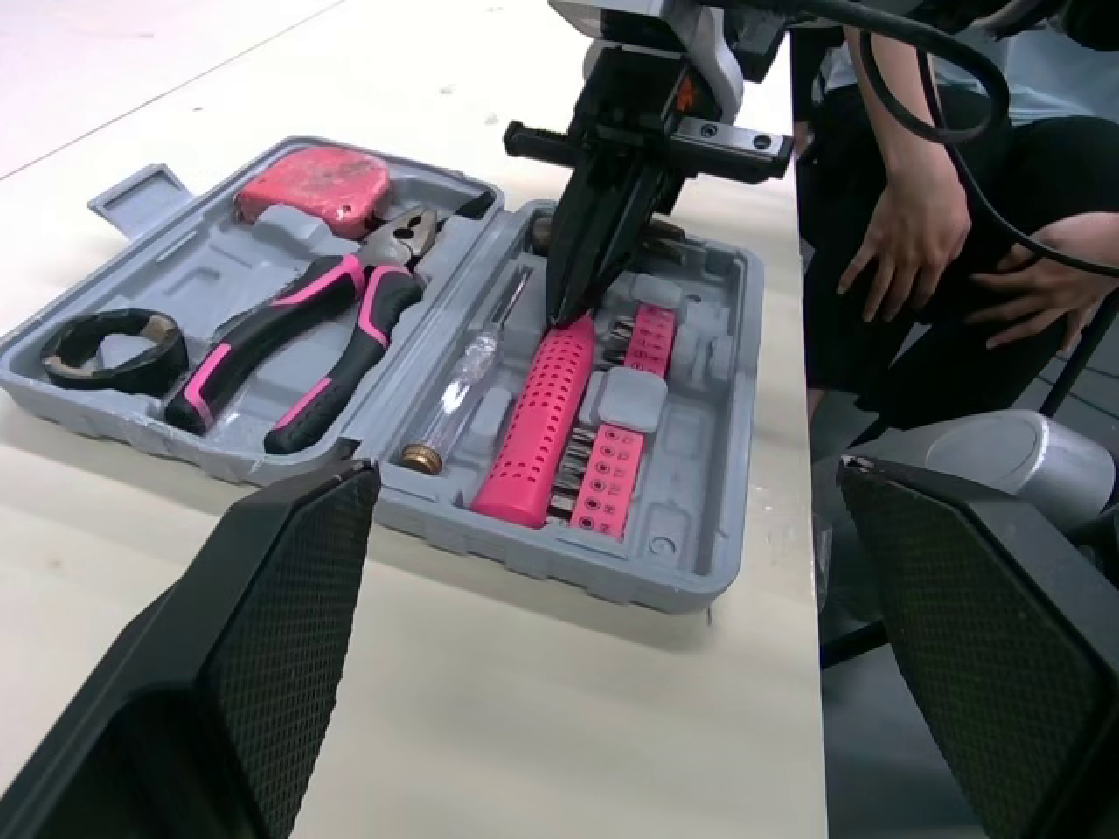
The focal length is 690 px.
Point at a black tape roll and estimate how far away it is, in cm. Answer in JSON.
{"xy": [149, 374], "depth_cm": 23.4}
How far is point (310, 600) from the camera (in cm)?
7.7
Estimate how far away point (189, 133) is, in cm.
39.6
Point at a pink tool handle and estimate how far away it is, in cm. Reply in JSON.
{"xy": [514, 493], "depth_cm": 21.0}
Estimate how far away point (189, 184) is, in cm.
35.7
